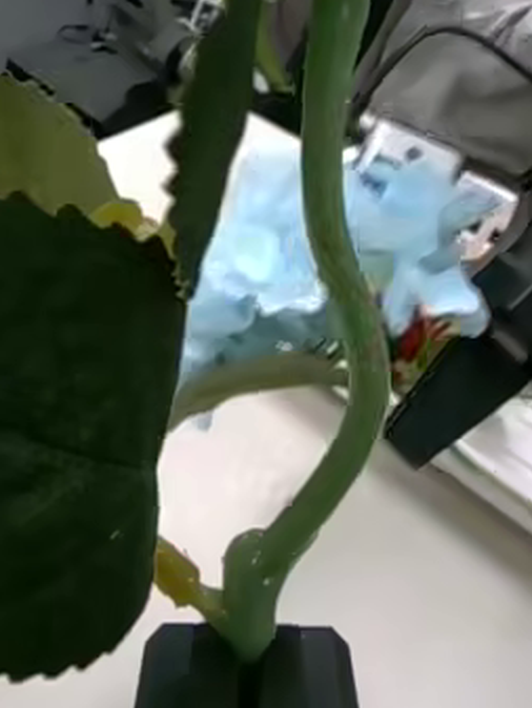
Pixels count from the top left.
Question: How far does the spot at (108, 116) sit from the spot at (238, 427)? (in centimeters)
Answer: 168.6cm

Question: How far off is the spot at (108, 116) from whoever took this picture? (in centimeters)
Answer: 207.4cm

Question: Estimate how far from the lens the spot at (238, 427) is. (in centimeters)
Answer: 57.4cm

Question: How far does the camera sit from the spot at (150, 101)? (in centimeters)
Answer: 224.6cm

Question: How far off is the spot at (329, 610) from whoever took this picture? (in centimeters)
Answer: 49.1cm

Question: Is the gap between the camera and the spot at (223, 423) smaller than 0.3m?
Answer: no

